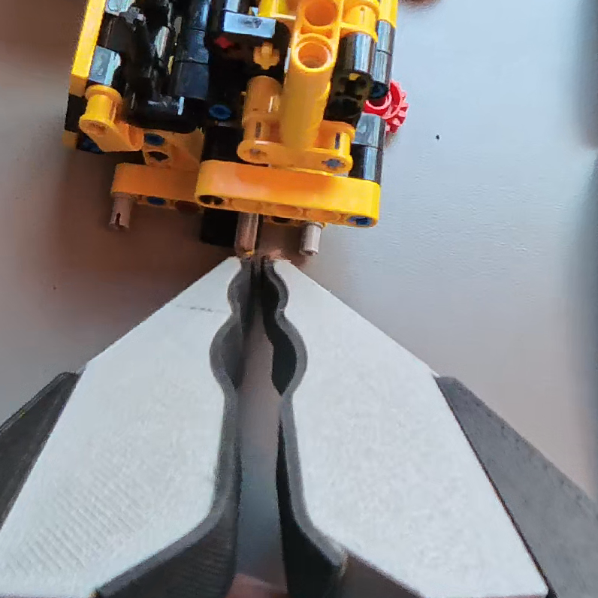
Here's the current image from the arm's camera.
Which is further off, pixel <127, 142> or pixel <300, 26>? -> Of pixel <127, 142> and pixel <300, 26>, the one with the larger depth is pixel <127, 142>.
Which is further off, pixel <455, 215> or pixel <79, 442>? -> Of pixel <455, 215> and pixel <79, 442>, the one with the larger depth is pixel <455, 215>.
How much distance lies between pixel <300, 26> and pixel <455, 215>, point to point? -> Measured point to point, pixel <300, 26> and pixel <455, 215> are 77 mm apart.
Determine whether pixel <264, 436> is positioned at a distance of less than 94 mm from the camera. (yes/no) -> No.
Measure pixel <79, 442> to pixel <127, 142>, straight line. -> Measured in 3D, the distance from pixel <79, 442> to pixel <127, 142> is 70 mm.
